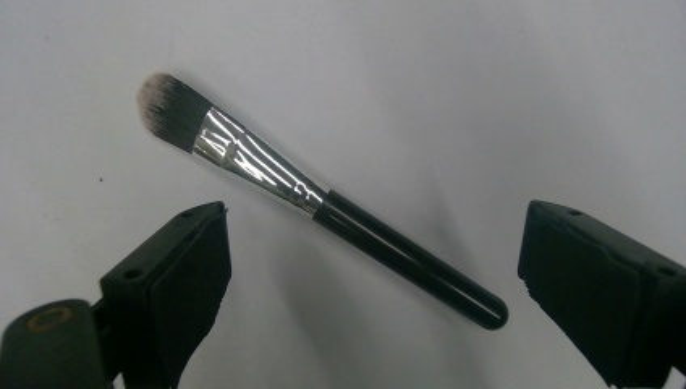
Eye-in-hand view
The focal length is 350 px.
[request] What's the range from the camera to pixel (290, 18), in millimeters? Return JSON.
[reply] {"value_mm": 121}
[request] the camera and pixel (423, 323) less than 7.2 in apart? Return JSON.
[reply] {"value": true}
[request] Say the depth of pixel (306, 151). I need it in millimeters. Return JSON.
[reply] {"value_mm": 123}
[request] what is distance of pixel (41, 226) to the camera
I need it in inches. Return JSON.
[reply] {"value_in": 4.8}
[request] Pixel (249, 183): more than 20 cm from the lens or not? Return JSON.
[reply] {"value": false}
